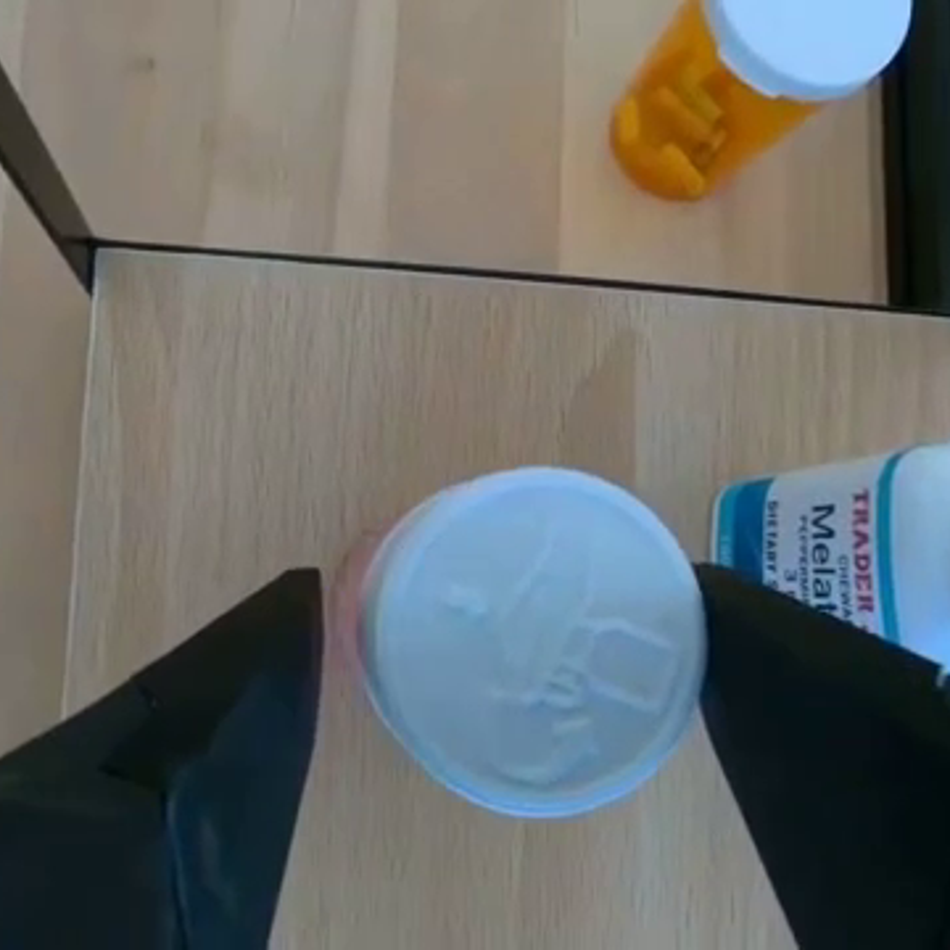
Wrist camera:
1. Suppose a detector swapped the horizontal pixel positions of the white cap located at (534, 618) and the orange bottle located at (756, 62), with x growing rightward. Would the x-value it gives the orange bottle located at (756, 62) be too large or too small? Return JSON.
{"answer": "too small"}
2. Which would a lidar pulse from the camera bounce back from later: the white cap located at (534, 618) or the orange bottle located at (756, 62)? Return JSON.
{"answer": "the orange bottle"}
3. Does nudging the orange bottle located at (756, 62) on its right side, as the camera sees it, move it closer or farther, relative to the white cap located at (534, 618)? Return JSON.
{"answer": "closer"}
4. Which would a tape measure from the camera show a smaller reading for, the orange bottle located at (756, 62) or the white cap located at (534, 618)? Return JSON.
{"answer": "the white cap"}
